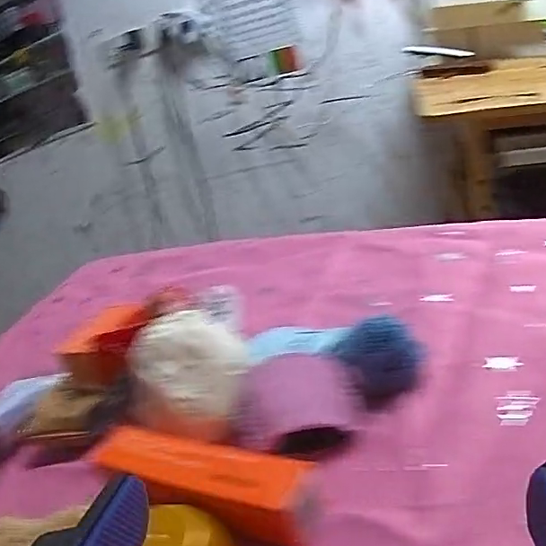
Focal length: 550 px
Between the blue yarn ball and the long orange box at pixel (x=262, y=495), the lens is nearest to the long orange box.
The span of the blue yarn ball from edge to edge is 30 mm.
